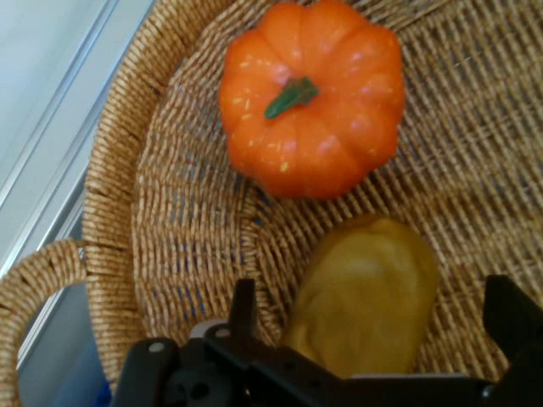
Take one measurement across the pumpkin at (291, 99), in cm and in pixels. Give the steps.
True size ≈ 7.4 cm
Edge pixels: (219, 99), (403, 99)
Size in pixels = 403 - 219 = 184 px
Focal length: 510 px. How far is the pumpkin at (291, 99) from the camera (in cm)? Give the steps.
Distance = focal length · true size / size in pixels = 510 · 7.4 / 184 = 20.5 cm
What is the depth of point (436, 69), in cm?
23.9
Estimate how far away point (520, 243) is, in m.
0.220
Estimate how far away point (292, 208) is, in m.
0.252
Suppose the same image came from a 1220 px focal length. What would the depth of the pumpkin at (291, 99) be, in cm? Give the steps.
Distance = focal length · true size / size in pixels = 1220 · 7.4 / 184 = 49.1 cm
